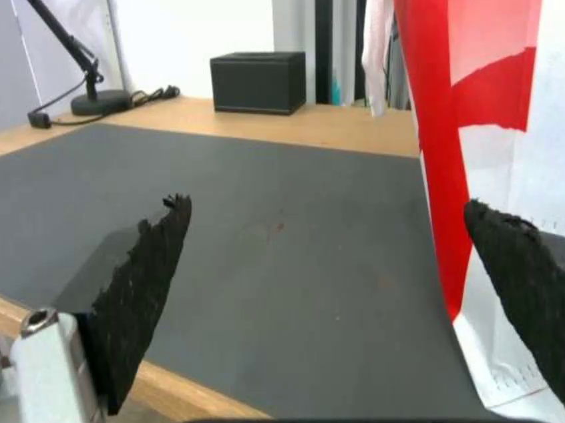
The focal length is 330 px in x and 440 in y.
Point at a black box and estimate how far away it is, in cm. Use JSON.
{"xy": [250, 81], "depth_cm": 75.8}
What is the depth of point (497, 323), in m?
0.21
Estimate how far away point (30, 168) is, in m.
0.55
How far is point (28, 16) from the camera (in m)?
1.06
